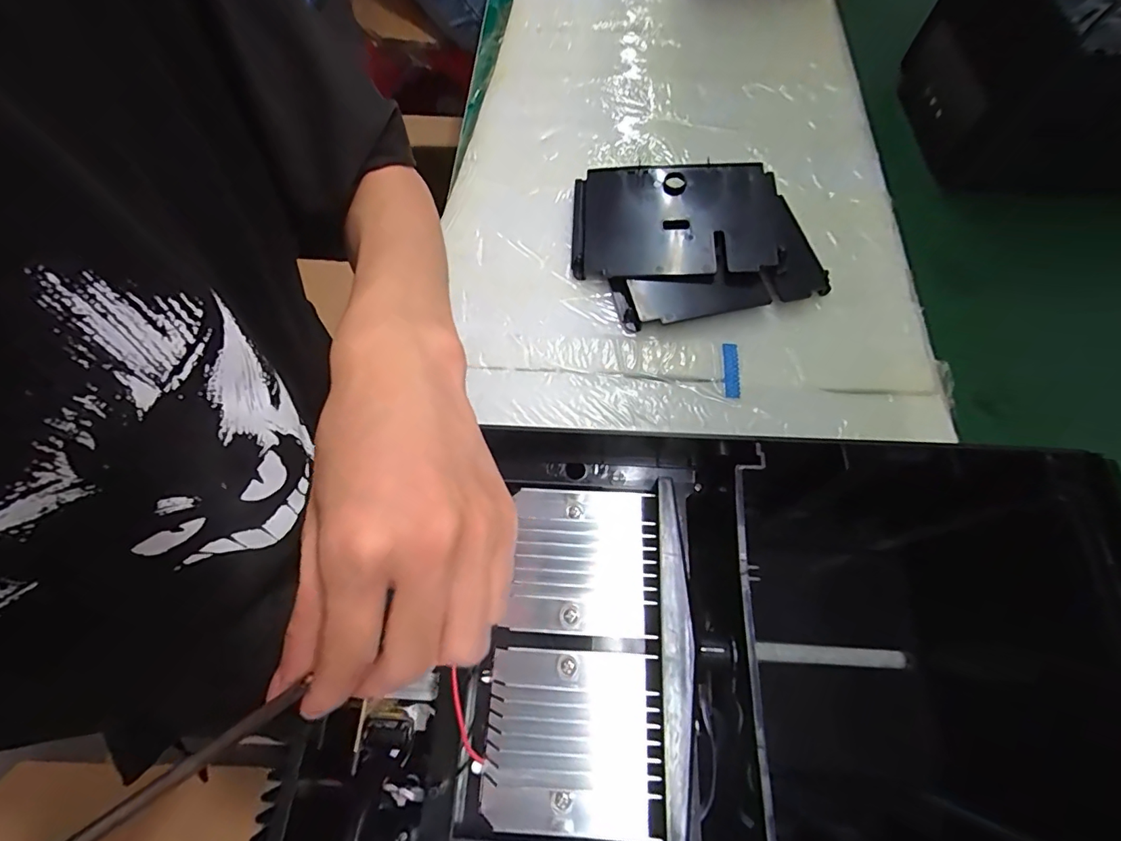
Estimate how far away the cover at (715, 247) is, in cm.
44.3
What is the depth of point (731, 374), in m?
0.40
